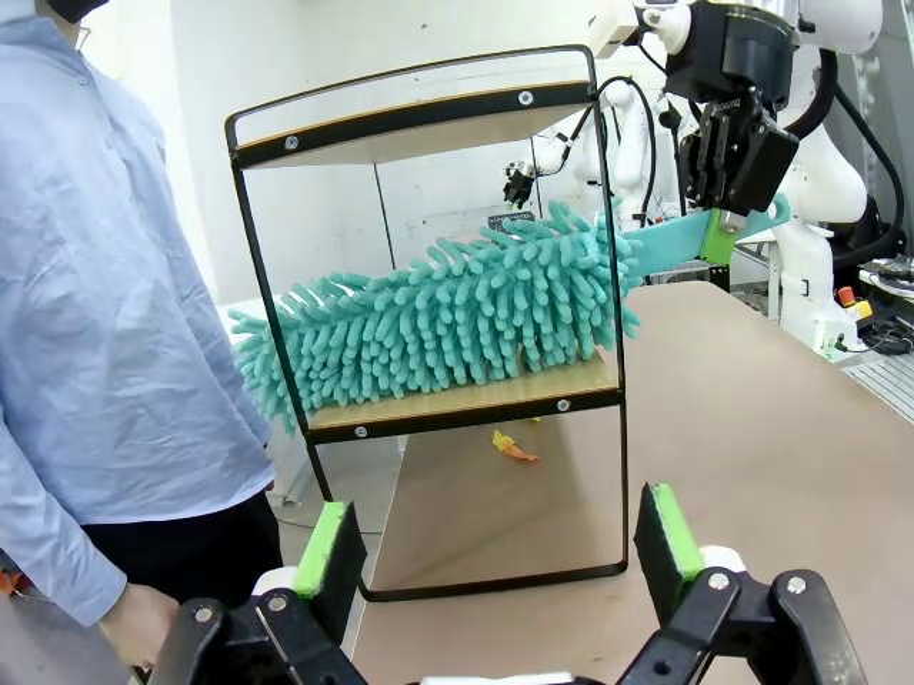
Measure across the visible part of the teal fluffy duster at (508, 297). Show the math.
Real size ≈ 22.3 cm
Opposite edges: (289, 358), (636, 262)
Size in pixels = √((636 - 289)² + (358 - 262)²) = 360 px
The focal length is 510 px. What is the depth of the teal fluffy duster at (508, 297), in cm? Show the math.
Depth = focal length · real size / size in pixels = 510 · 22.3 / 360 = 31.6 cm
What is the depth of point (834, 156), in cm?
69.3
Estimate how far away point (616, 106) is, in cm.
174.1
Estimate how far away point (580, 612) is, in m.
0.34
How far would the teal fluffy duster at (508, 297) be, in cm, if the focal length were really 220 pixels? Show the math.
Depth = focal length · real size / size in pixels = 220 · 22.3 / 360 = 13.6 cm
